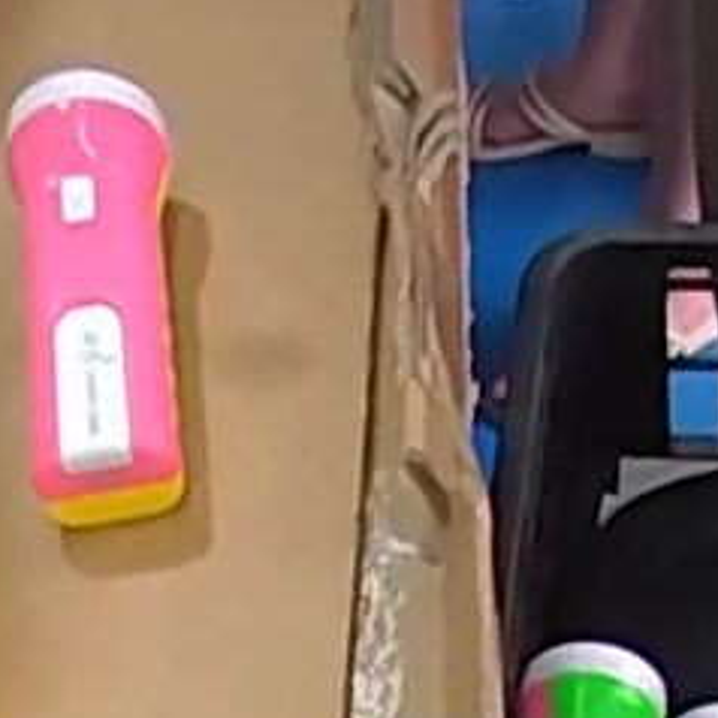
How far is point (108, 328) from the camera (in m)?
0.561
